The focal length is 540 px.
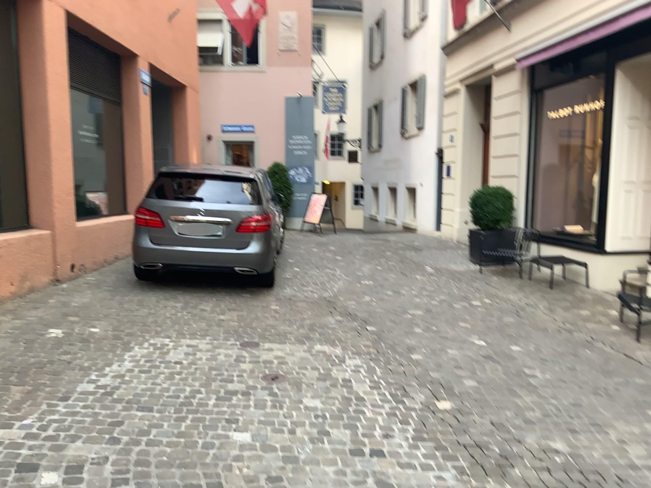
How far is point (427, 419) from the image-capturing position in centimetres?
352

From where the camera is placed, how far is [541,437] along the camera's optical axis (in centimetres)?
342

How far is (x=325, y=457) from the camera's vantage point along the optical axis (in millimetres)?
2914

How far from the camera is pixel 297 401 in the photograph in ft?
11.8

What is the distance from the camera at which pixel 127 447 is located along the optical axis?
9.22ft

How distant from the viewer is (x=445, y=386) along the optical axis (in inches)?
162

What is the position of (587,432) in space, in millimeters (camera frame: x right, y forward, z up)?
(1754, 3543, -1233)

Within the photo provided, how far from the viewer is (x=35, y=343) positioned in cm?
425

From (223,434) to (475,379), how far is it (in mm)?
2193

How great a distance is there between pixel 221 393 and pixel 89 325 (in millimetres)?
1892

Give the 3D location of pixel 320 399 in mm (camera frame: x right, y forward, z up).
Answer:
(2, 3680, -1056)

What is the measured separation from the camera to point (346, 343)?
4945 millimetres

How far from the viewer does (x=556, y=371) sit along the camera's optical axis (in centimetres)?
464

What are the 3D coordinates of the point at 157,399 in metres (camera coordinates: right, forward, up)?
(-1.03, 3.44, -0.99)
